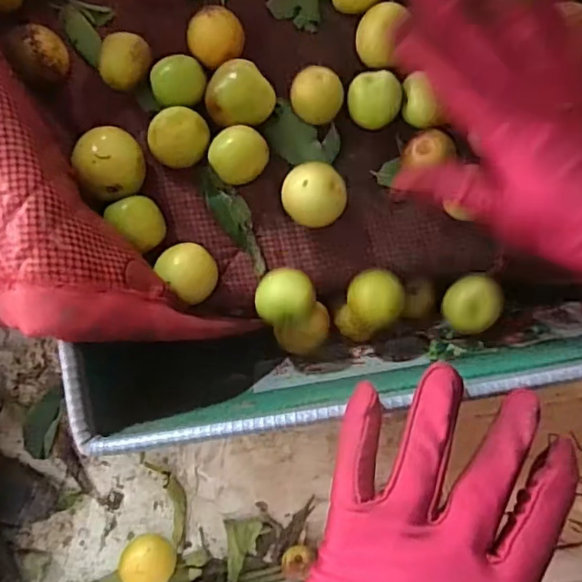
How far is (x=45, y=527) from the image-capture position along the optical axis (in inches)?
14.08

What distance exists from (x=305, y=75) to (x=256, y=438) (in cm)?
22.3

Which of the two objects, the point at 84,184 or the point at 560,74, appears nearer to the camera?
the point at 560,74

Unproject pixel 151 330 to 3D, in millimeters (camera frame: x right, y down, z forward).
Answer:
(-73, 21, 298)

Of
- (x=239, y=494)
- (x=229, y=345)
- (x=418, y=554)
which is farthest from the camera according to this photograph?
(x=229, y=345)

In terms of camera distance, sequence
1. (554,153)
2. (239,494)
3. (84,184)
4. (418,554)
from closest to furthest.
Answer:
(418,554) → (554,153) → (84,184) → (239,494)

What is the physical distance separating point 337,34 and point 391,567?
0.995 ft

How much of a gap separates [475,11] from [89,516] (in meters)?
0.37

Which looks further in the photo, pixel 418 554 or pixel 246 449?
pixel 246 449

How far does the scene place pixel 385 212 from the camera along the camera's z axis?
0.36m

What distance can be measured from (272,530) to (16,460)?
0.17 m

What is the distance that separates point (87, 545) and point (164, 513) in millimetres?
53

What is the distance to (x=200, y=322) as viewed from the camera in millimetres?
322

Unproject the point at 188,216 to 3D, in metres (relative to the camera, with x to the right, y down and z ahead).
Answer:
(-0.063, -0.046, 0.349)

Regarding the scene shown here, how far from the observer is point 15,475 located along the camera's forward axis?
35.3 centimetres

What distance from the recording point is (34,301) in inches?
10.42

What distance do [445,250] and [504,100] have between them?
10.3cm

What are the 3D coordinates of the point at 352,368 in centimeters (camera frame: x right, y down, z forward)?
(3.9, 4.9, 36.2)

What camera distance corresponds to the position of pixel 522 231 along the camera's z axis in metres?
0.28

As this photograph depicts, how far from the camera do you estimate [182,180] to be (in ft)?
1.15

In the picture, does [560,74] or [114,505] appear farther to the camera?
[114,505]

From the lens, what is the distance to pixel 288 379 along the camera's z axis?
0.36 meters

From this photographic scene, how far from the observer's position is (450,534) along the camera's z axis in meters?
0.24
